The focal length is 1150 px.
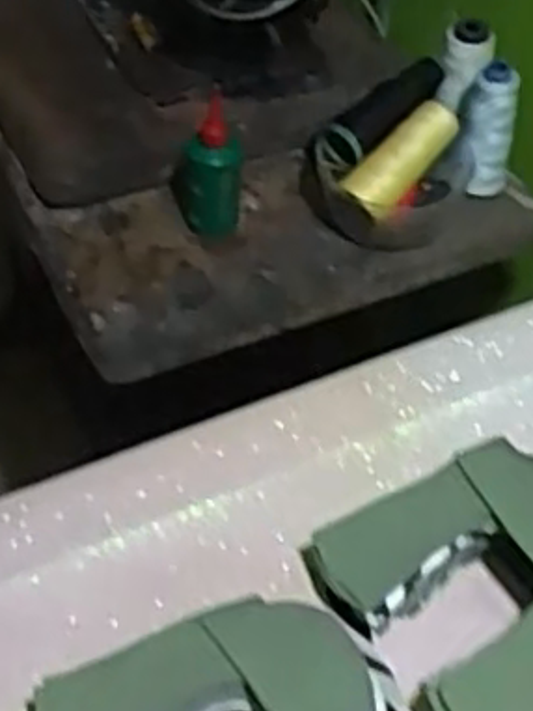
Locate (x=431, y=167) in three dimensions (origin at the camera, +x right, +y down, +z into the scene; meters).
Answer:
(0.132, -0.150, 0.904)

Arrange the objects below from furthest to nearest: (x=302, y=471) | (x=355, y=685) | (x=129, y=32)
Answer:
(x=129, y=32) > (x=302, y=471) > (x=355, y=685)

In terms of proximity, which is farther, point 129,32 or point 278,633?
point 129,32

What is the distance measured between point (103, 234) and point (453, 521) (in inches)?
14.44

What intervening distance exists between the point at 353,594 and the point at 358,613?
1.1 centimetres

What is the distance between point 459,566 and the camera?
2.256ft

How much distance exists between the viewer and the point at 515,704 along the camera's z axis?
60.6 cm

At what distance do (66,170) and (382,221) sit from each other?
25.2 centimetres

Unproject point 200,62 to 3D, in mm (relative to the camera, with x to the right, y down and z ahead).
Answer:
(-57, -250, 976)

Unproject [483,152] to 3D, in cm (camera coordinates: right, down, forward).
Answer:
(17.2, -16.1, 89.4)

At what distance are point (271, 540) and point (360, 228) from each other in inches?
11.11

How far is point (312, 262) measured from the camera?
871 millimetres

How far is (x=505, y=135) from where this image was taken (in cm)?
88.2

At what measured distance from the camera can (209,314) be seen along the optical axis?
84.6 centimetres

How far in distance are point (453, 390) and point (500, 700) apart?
223 millimetres

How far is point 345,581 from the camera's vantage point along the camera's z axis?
2.164 ft

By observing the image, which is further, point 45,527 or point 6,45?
point 6,45

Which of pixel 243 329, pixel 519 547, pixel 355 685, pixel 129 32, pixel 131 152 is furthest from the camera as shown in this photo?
pixel 129 32

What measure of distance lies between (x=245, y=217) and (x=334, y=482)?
0.274 metres

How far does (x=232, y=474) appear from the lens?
71.9 cm

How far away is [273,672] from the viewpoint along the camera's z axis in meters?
0.586

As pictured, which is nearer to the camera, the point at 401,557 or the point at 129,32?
the point at 401,557

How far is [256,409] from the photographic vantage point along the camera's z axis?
74.8 centimetres
